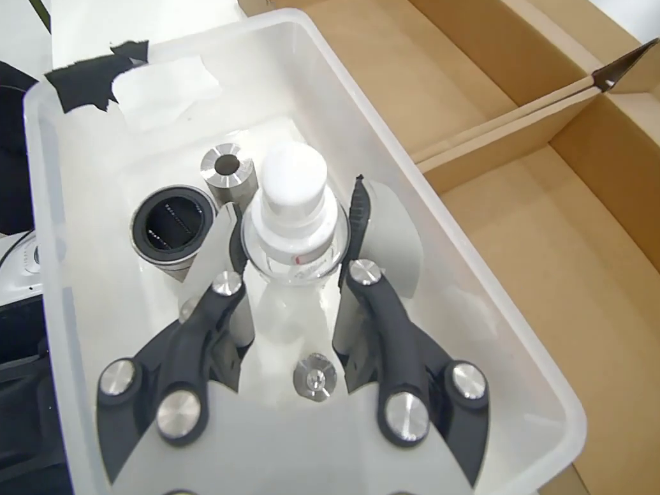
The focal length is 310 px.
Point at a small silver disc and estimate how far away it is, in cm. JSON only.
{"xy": [315, 377], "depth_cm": 17.8}
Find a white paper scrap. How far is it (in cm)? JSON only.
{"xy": [167, 91], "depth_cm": 22.5}
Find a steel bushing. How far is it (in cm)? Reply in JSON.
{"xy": [227, 175], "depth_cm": 22.2}
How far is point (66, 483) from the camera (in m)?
0.426
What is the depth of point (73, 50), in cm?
34.6
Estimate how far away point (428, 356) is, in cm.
7.5
